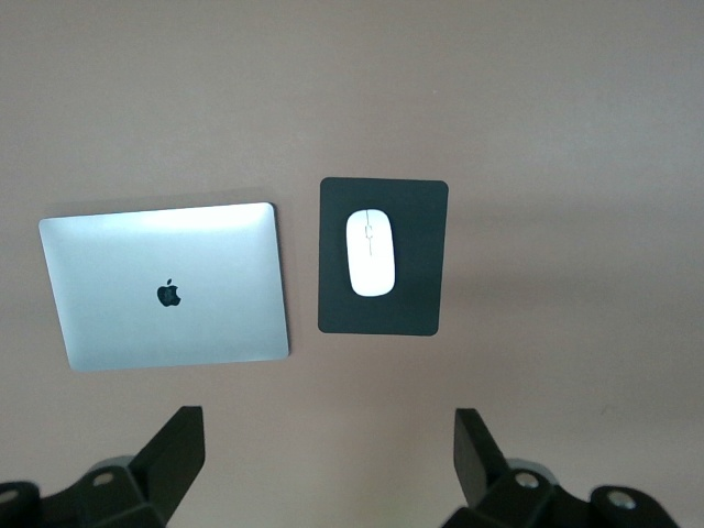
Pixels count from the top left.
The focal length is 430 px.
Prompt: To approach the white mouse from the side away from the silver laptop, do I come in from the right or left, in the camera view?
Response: right

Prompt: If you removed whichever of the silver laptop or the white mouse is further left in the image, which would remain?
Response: the white mouse

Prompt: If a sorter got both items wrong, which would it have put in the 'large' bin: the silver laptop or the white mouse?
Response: the white mouse

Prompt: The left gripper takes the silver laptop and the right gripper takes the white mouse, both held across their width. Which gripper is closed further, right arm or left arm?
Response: right arm

